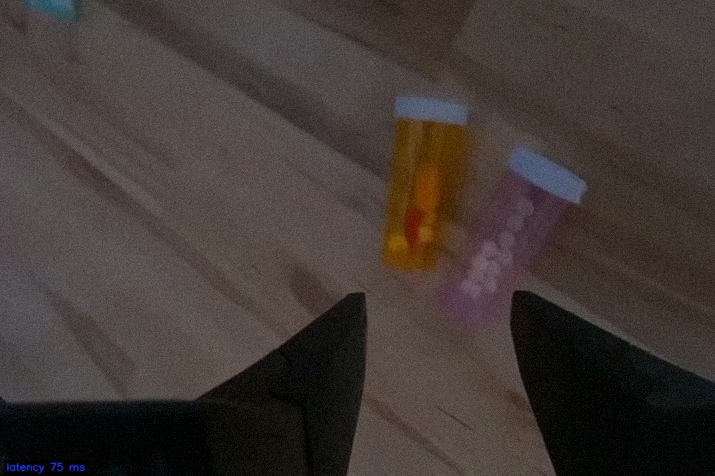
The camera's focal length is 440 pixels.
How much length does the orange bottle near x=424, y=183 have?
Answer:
It's about 6.7 cm long.
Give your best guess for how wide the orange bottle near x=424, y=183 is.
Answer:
roughly 2.9 cm
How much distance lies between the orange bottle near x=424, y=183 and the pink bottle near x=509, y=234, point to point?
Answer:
I get 3.7 cm.
